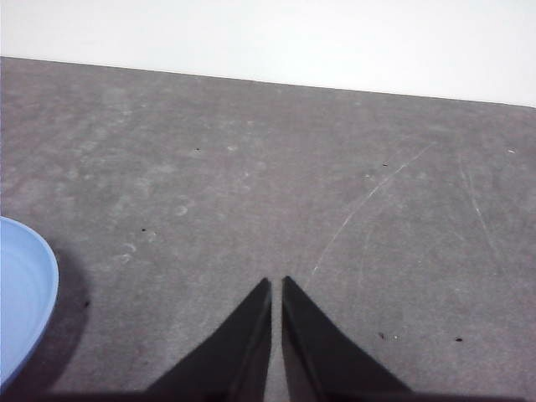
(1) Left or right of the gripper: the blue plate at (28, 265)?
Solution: left
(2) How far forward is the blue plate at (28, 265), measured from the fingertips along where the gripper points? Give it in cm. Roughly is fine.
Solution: 12
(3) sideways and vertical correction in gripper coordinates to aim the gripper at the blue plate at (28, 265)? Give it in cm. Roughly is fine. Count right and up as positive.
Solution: [-17, -6]
